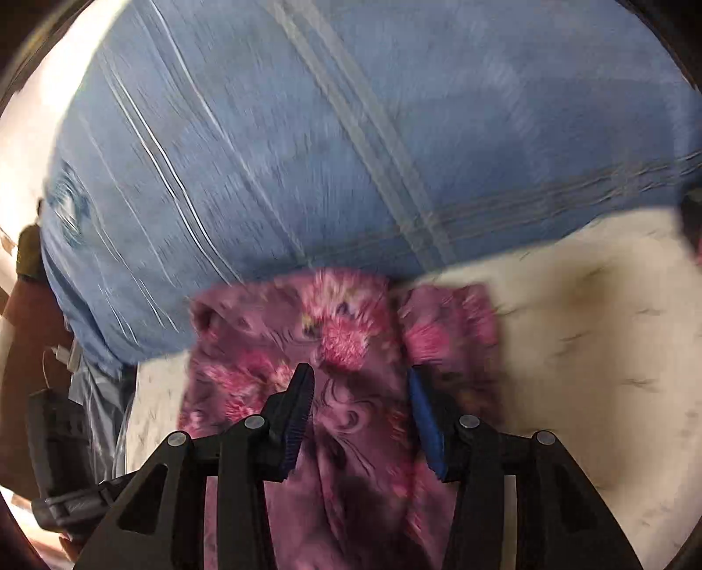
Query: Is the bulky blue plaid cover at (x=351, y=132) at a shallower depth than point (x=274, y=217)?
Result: Yep
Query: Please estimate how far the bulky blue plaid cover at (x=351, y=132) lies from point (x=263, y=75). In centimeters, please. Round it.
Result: Roughly 7 centimetres.
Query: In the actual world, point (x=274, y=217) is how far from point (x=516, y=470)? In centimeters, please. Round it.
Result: About 20 centimetres.
